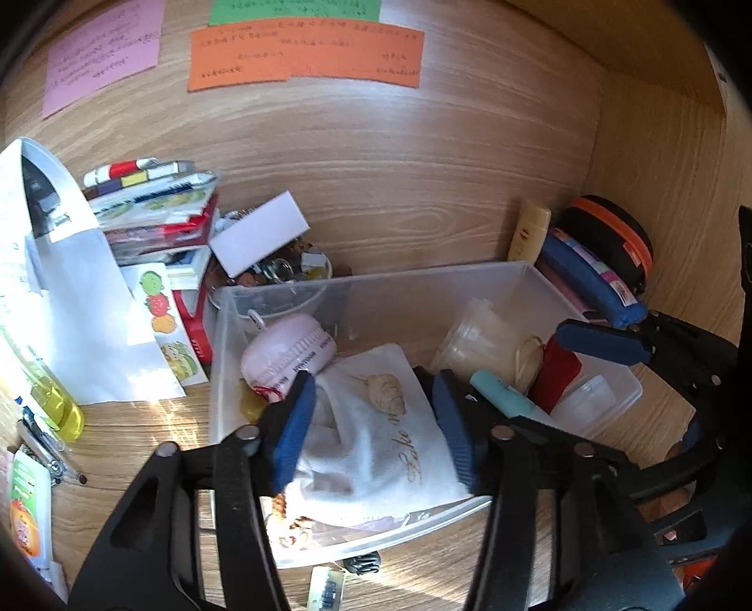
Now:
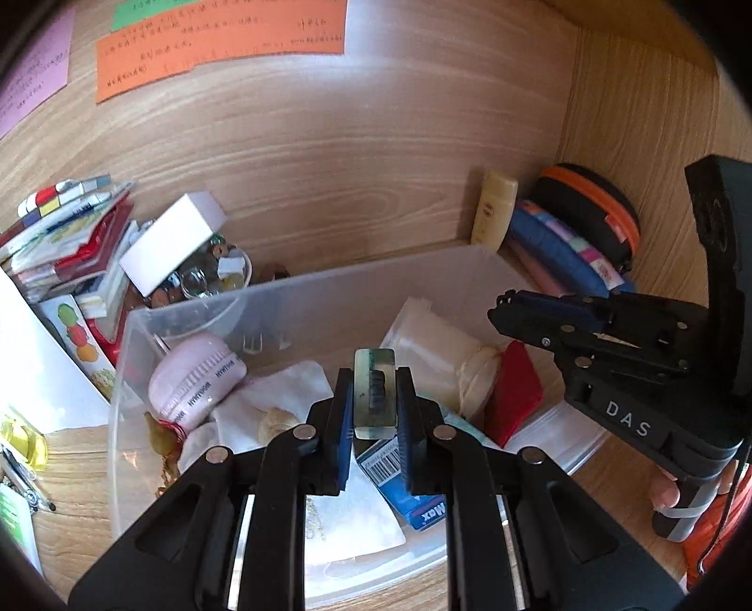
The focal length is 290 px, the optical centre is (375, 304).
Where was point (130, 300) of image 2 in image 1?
[209, 280]
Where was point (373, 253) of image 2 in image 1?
[424, 265]
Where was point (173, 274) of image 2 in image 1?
[260, 261]
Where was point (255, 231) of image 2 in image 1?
[327, 235]
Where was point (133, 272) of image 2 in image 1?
[222, 254]
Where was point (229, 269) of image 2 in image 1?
[312, 263]
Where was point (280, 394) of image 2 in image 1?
[372, 368]
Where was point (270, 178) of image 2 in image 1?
[347, 189]
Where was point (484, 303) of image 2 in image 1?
[527, 309]
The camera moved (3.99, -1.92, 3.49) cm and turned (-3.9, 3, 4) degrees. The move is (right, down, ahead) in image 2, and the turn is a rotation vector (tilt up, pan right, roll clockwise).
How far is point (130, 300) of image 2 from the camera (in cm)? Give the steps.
In image 1: (209, 280)
Lens distortion: too large to triangulate
Depth ≈ 15.5 cm
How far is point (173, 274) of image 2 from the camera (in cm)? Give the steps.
In image 1: (260, 261)
Lens distortion: too large to triangulate
Depth ≈ 16.7 cm
